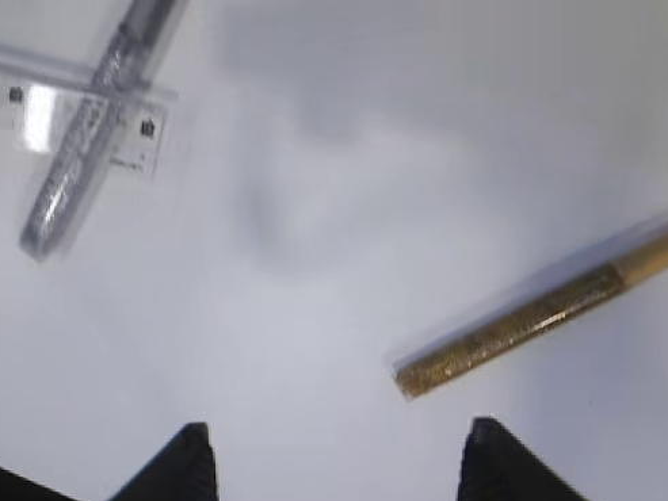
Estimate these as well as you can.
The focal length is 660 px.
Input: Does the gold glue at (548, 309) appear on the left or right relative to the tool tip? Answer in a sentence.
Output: To grasp the gold glue at (548, 309), the jaws have to slide right.
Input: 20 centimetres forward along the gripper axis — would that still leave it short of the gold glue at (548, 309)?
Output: No
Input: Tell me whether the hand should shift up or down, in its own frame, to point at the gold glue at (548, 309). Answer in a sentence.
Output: To aim directly at the gold glue at (548, 309), the end effector must shift, in its own frame, down.
